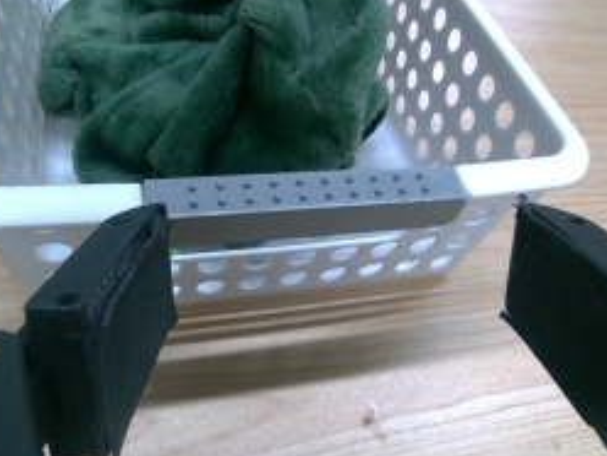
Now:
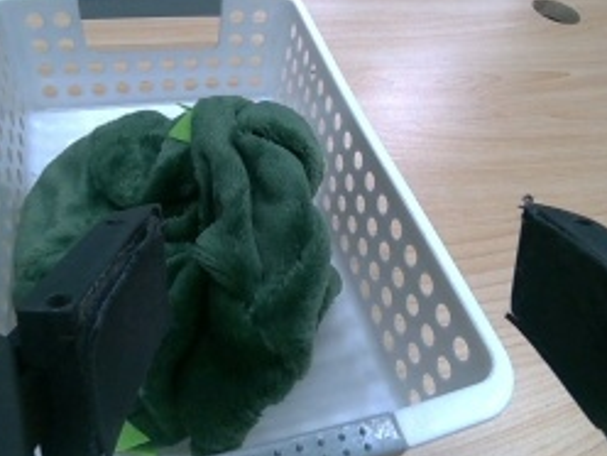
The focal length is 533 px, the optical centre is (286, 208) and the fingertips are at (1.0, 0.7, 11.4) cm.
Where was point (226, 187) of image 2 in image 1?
out of view
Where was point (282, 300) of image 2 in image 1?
[332, 61]
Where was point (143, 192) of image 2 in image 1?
out of view
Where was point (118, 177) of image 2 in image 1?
out of view
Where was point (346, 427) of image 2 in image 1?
[400, 172]
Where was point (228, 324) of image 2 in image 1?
[273, 84]
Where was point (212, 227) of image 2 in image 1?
out of view
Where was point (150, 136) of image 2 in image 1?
out of view
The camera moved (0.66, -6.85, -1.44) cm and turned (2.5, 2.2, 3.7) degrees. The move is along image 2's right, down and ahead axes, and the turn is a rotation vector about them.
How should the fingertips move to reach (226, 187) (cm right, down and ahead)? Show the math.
Match in image 1: out of view, so can't triangulate
Depth ≈ 19.2 cm
Right of the camera = (x - centre x) × depth / focal length = (226 - 286) × 19.2 / 533 = -2.2 cm
Down from the camera = (y - centre y) × depth / focal length = (187 - 208) × 19.2 / 533 = -0.8 cm
From the fingertips = (right, down, depth) - fingertips = (-2.2, -0.8, 19.2) - (1.0, 0.7, 11.4) = (-3.2, -1.5, 7.8) cm
Between the fingers? no
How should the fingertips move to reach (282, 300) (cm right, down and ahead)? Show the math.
Match in image 1: (332, 61)
Lens distortion: small
Corrected for the turn = (332, 61) rotated by (-2.5, -2.2, -3.7) degrees = (302, 84)
Parallax in y = 84 - 300 = -216 px
Pixels from centre = 84 - 208 = -124 px
Depth = (focal length × move down - pixels from centre × move ahead) / parallax = (533 × (-6.85) - (-124) × (-1.44)) / (-216) = (-3651.05 - 178.56) / (-216) = -3829.61 / (-216) = 17.7 cm
Right of the camera = (x - centre x) × depth / focal length = (282 - 286) × 17.7 / 533 = -0.1 cm
Down from the camera = (y - centre y) × depth / focal length = (300 - 208) × 17.7 / 533 = 3.1 cm
From the fingertips = (right, down, depth) - fingertips = (-0.1, 3.1, 17.7) - (1.0, 0.7, 11.4) = (-1.1, 2.4, 6.3) cm
Between the fingers? no
